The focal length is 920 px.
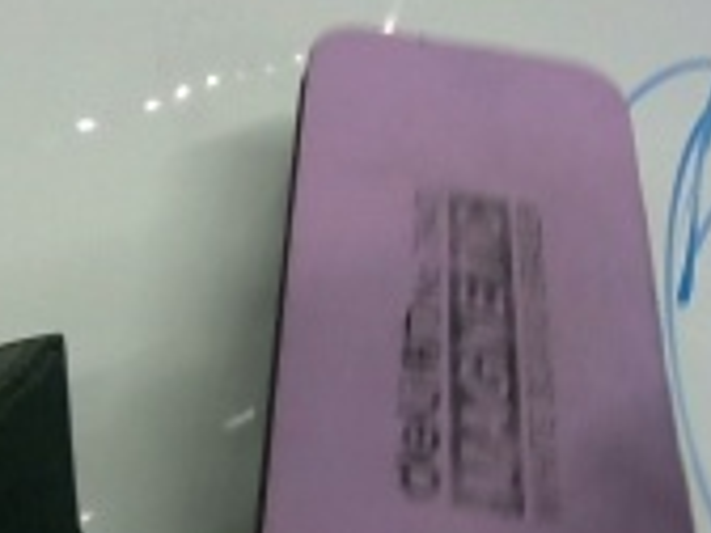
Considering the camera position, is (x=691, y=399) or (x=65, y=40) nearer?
(x=691, y=399)

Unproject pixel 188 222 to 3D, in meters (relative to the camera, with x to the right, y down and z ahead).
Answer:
(-0.028, -0.007, 0.153)

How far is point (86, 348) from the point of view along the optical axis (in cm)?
13.6

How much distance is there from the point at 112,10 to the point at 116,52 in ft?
0.038

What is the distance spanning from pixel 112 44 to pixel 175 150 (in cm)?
2.8

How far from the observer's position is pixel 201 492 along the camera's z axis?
126 millimetres

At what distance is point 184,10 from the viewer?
183mm

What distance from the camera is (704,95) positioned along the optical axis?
0.640ft

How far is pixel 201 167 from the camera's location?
16.1 centimetres

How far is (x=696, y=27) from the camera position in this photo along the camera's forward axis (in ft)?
0.684

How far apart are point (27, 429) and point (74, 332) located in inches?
2.24

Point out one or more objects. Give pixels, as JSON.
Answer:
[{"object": "eraser", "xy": [484, 467]}]

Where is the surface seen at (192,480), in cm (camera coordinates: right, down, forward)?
(-2.3, 3.0, 12.7)

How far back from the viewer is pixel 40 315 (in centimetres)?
13.8

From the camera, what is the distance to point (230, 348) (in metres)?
0.140
